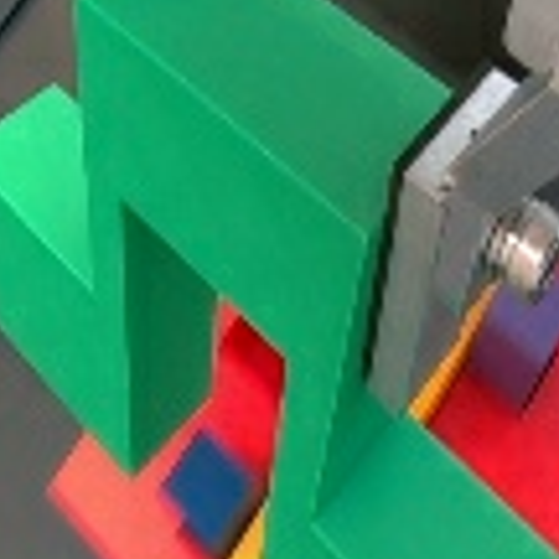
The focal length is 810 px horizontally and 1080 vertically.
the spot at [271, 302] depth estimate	13.3 cm
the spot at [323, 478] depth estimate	14.4 cm
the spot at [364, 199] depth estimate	11.7 cm
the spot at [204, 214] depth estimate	13.7 cm
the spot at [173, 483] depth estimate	33.8 cm
